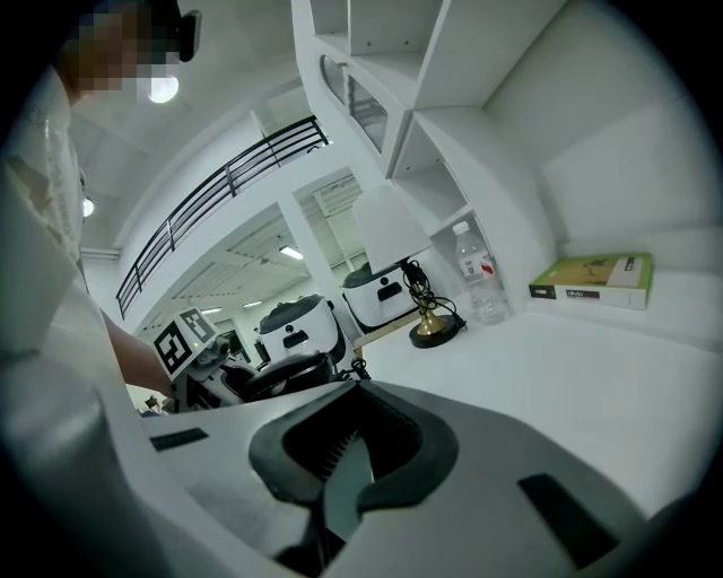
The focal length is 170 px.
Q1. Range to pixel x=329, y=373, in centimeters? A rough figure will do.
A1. 21

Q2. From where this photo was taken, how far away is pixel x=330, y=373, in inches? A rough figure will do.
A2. 8

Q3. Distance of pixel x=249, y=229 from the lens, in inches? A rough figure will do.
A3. 82

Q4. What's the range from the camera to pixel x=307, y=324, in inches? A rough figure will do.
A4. 41

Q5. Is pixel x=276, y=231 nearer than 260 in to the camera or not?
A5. yes

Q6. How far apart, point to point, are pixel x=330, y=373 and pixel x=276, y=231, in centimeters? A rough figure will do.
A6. 323

